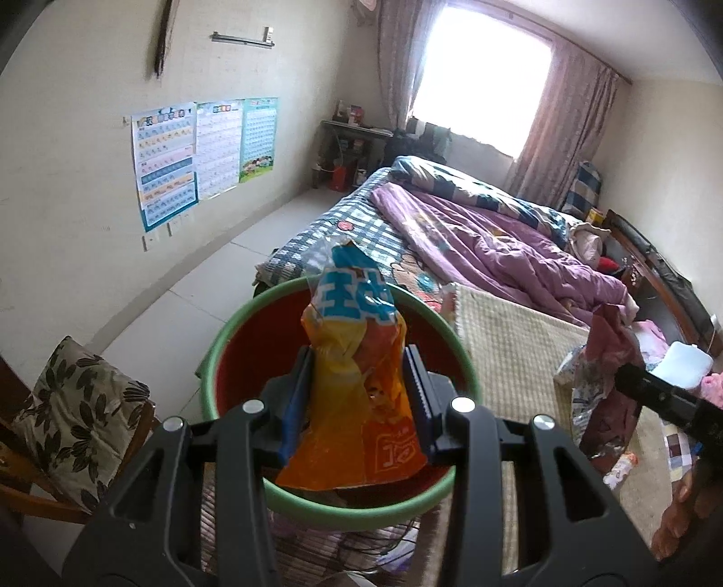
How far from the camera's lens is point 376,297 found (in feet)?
0.375

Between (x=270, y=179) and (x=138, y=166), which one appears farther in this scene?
(x=270, y=179)

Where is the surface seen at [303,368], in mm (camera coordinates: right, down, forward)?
(-21, 32, 101)

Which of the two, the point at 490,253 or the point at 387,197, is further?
the point at 387,197

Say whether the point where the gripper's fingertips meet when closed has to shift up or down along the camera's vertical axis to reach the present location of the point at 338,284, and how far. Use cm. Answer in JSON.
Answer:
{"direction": "up", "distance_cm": 3.4}

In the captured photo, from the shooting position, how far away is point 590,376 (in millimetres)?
268

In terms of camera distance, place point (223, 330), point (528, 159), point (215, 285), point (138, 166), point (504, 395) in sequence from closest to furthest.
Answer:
point (223, 330) → point (504, 395) → point (138, 166) → point (215, 285) → point (528, 159)

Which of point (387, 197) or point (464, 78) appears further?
point (464, 78)

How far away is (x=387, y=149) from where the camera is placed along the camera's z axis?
2.439 m

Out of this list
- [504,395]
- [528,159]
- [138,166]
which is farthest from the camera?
[528,159]

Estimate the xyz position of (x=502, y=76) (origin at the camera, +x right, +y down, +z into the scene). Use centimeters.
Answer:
(141.8, -205.5, 192.7)

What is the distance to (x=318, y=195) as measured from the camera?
264.1 cm

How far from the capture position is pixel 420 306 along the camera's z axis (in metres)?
0.291

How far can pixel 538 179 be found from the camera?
7.585 ft

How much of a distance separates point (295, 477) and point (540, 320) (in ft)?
1.562

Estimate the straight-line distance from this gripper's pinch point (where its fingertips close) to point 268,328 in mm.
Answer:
170

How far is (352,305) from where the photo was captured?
11.0cm

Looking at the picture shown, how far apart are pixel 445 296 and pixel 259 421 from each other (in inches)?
16.26

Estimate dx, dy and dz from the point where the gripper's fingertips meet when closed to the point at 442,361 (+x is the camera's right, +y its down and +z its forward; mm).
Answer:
(86, 47, 142)

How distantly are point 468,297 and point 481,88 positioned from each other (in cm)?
277.1

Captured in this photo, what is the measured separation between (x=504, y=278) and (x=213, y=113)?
5.452 feet

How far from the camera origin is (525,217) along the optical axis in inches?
60.56

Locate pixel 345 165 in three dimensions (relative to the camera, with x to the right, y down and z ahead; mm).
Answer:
(-145, -1222, 2703)

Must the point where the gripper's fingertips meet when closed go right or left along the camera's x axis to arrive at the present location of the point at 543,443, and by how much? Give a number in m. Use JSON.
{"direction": "right", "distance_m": 0.050}

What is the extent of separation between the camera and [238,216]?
5.893 feet

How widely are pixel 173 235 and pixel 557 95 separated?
3394 millimetres

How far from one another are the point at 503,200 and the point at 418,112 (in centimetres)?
148.9
